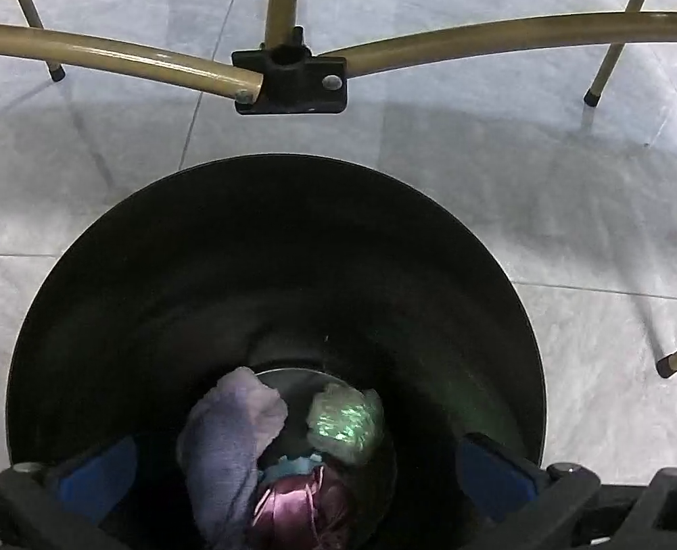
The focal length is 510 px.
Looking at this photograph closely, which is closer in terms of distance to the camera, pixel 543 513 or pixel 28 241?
pixel 543 513

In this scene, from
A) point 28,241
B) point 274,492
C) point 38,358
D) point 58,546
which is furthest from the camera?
point 28,241

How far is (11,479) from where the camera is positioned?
0.076m

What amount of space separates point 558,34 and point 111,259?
22.4 centimetres

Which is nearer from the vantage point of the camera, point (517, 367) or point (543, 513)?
point (543, 513)

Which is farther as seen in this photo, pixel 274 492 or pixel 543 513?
pixel 274 492

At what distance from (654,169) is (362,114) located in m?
0.438

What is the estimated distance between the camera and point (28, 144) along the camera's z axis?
0.596 m

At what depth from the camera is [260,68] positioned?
200 mm

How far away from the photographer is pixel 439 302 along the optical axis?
0.257 m

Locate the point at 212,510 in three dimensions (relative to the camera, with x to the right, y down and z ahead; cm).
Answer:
(-8.7, 16.4, 31.6)

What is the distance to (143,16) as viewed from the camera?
29.27 inches

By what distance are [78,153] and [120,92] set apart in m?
0.119

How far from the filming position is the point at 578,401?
464 millimetres

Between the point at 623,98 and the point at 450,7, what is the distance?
331mm

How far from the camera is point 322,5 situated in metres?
0.760

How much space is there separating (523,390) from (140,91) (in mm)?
650

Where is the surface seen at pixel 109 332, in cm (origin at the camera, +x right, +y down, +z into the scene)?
(-11.8, 2.8, 24.2)

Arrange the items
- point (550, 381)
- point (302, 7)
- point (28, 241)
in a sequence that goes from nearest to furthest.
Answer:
point (550, 381) < point (28, 241) < point (302, 7)

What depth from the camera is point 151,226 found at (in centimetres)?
23.3

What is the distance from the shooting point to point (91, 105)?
2.069 ft

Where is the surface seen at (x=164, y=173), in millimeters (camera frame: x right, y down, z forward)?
(-206, -124, 572)

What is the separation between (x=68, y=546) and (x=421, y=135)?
24.30 inches
